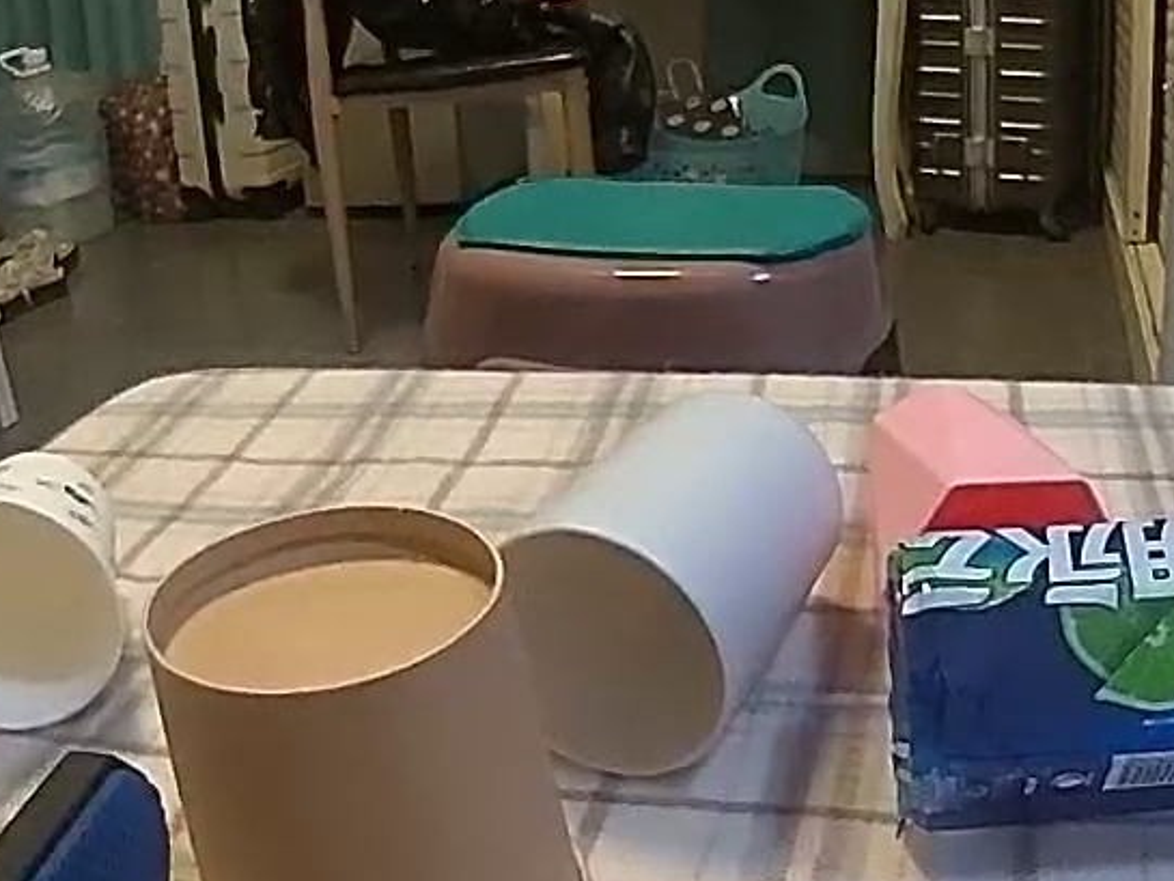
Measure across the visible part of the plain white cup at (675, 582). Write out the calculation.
Physical size ≈ 6.5 cm
Edges: (582, 477), (759, 677)
Size in pixels = √((759 − 582)² + (677 − 477)²) = 267 px
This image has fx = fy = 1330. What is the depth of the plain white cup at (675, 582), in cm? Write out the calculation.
Distance from the camera = focal length × physical size ÷ size in pixels = 1330 × 6.5 ÷ 267 = 32.4 cm
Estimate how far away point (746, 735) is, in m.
0.342
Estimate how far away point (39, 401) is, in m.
1.965
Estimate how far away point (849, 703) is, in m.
0.352
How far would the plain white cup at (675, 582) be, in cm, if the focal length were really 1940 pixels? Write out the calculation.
Distance from the camera = focal length × physical size ÷ size in pixels = 1940 × 6.5 ÷ 267 = 47.2 cm
